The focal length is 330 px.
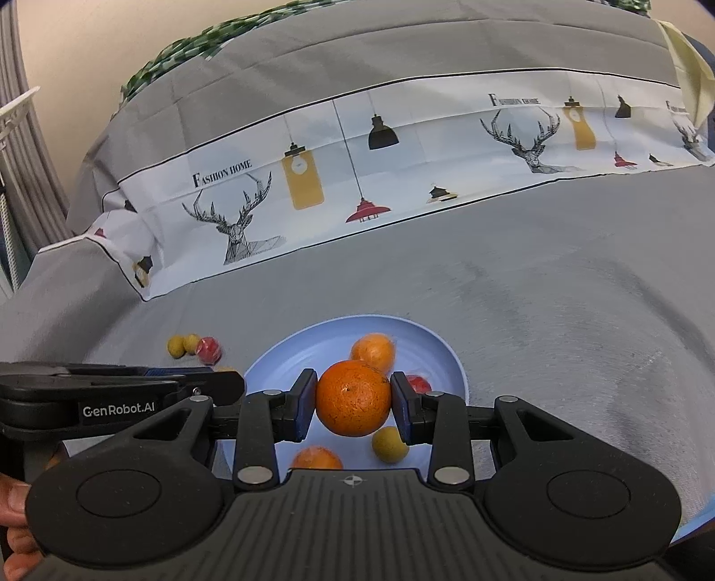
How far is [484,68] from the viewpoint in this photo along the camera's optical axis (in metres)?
0.52

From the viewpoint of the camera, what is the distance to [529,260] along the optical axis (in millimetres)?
354

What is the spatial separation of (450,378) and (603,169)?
0.63 metres

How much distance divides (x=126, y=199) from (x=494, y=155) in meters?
0.78

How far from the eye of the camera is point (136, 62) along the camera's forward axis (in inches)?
23.41

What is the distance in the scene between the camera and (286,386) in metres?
0.30

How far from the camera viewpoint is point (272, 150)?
1.948ft

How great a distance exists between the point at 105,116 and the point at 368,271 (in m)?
0.92

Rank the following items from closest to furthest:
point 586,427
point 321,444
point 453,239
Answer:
point 586,427 → point 321,444 → point 453,239

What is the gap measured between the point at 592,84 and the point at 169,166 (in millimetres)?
959

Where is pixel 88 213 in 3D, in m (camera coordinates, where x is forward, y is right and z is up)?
(0.633, -0.674, 0.219)

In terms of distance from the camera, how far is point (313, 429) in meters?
0.26

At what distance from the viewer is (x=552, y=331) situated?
0.866ft

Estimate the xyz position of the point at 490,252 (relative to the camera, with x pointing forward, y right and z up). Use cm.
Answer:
(39.0, 17.1, 5.8)

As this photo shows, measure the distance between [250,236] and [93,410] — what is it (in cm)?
56.3

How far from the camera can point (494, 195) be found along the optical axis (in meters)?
0.52

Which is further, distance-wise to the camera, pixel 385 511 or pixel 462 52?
pixel 462 52

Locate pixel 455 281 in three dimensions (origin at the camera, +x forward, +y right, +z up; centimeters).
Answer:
(36.6, 11.5, 2.1)

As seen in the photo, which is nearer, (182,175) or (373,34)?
(373,34)

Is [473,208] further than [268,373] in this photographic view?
Yes

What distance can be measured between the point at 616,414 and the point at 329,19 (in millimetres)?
763

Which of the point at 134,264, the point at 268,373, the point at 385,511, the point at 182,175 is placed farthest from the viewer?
the point at 182,175

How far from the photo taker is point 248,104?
1.835ft
